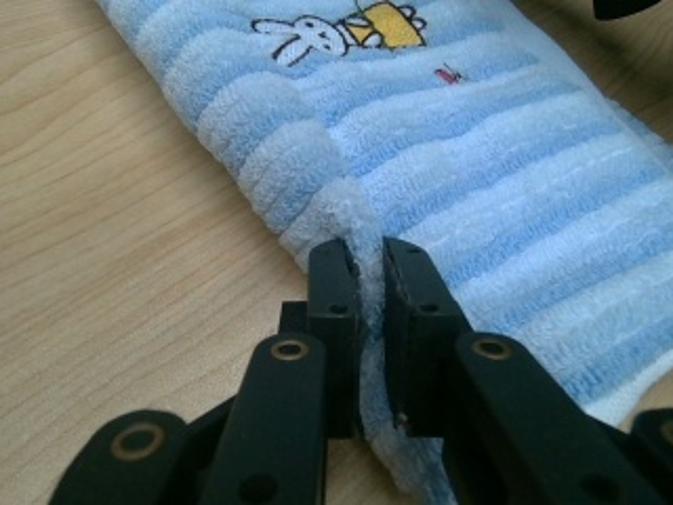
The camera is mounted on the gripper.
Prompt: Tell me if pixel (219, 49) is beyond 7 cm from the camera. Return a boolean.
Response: True

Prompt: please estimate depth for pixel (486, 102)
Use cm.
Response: 13.3 cm.

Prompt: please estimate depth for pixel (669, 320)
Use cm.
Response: Close to 10.2 cm.

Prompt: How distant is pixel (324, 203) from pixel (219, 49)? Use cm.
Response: Looks like 4.7 cm.

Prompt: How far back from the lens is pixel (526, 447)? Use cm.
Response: Roughly 5.3 cm from the viewpoint.

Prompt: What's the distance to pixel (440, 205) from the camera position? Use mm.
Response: Roughly 104 mm from the viewpoint.

